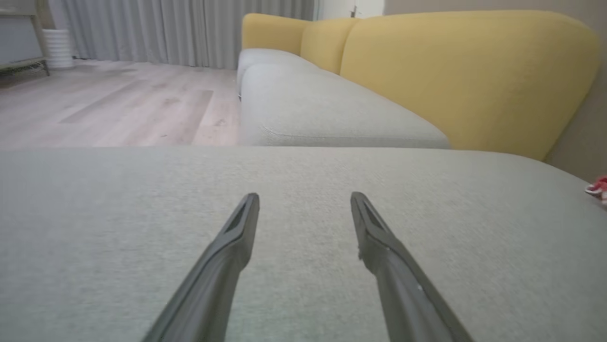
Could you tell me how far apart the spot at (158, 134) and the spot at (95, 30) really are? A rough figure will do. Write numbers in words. Two hundred seventy-three centimetres.
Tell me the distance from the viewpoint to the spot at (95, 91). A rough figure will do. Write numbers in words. One hundred sixty-eight centimetres.
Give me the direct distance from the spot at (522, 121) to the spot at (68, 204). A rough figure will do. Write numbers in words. Eighty-nine centimetres.
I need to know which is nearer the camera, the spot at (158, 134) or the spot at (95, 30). The spot at (158, 134).
